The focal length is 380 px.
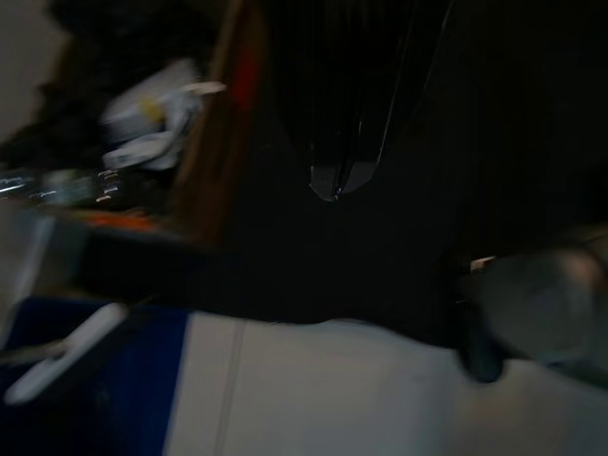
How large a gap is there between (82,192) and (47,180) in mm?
34

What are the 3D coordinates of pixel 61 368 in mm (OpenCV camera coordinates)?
(-204, 113, 313)

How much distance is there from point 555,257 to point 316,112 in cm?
20.6

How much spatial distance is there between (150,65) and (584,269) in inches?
16.68

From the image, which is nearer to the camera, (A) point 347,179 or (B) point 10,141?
(A) point 347,179

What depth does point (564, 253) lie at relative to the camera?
213 mm

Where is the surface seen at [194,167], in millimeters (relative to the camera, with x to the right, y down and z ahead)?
(-105, -64, 363)

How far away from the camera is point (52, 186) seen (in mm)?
346

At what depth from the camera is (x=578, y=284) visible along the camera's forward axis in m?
0.20

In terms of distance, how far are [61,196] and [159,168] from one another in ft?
0.31

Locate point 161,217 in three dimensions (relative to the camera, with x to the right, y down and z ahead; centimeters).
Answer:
(-12.8, -1.5, 33.6)

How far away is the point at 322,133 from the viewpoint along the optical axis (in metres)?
0.07

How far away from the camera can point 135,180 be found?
1.182 ft

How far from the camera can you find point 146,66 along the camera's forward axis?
0.40 meters

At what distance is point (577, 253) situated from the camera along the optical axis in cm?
20.9

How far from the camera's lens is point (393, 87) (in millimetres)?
66

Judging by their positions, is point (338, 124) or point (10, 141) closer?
point (338, 124)

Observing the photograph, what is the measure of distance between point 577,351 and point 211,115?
350 millimetres

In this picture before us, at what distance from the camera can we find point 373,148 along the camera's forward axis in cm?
7.4

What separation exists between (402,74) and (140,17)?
43.1 cm
